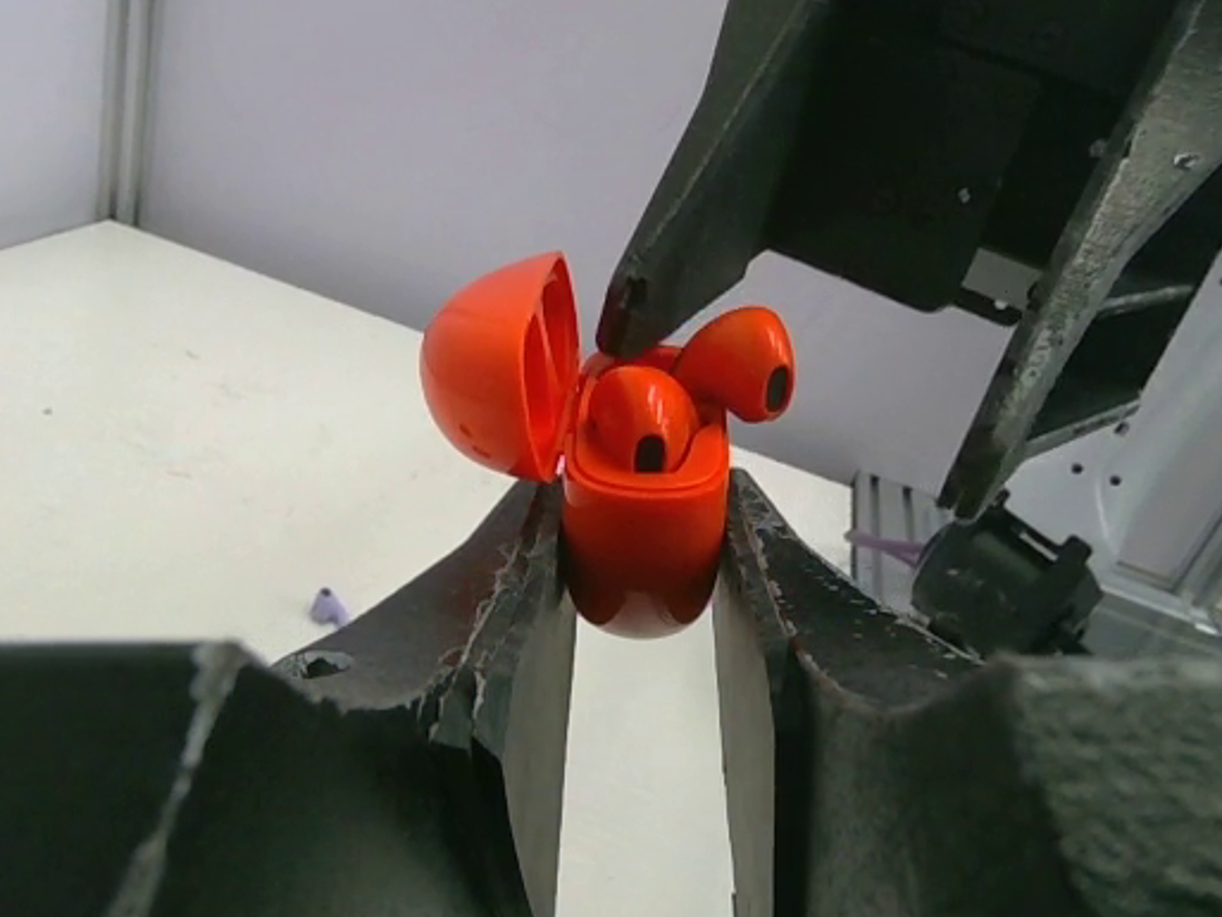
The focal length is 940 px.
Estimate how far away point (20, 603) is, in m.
0.43
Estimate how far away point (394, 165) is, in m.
0.80
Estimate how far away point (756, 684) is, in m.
0.08
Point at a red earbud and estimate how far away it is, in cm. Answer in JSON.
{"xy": [734, 365], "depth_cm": 12.5}
